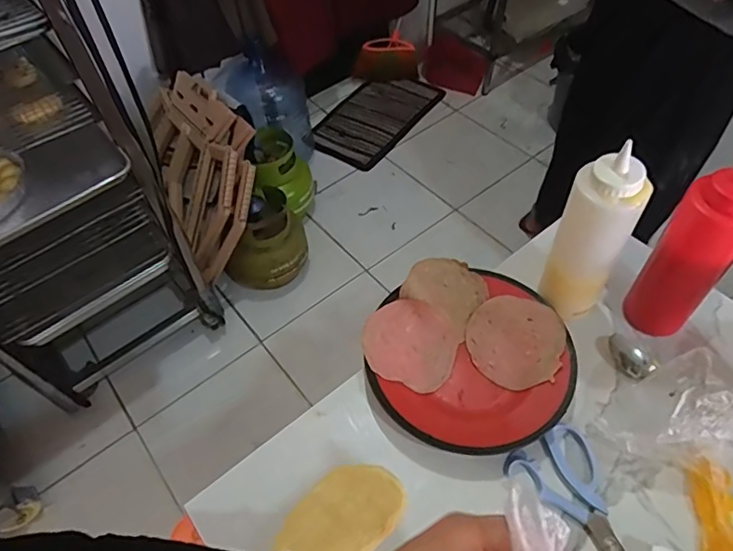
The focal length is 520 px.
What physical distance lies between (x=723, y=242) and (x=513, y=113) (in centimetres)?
180.2

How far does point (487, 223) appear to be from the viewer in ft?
5.959

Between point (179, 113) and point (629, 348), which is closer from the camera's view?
point (629, 348)

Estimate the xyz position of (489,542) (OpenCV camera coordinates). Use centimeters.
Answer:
(6.1, 13.2, 26.0)

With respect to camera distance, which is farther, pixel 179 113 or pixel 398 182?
pixel 398 182

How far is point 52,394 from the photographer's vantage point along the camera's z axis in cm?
134.5

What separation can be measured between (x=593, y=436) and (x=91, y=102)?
3.336 ft

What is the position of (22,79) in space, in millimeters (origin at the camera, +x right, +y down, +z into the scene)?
(-803, -458, 1224)

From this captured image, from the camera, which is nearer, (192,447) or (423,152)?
(192,447)

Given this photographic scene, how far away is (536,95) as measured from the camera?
6.964ft

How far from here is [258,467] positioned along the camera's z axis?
52.5 cm

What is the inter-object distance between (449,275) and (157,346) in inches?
47.65

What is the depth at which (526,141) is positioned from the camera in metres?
2.044

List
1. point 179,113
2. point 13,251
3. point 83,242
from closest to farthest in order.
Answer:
point 13,251
point 83,242
point 179,113

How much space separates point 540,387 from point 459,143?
1.641m

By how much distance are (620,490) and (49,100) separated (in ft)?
3.964

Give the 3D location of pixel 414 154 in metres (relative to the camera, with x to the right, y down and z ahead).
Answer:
(0.182, -0.462, 1.992)

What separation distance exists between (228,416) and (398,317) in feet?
3.247

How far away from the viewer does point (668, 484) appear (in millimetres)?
488

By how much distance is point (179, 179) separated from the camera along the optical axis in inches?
60.70

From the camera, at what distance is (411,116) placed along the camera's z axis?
87.86 inches

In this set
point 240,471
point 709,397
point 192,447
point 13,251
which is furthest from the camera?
point 192,447

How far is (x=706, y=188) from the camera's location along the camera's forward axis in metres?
0.455
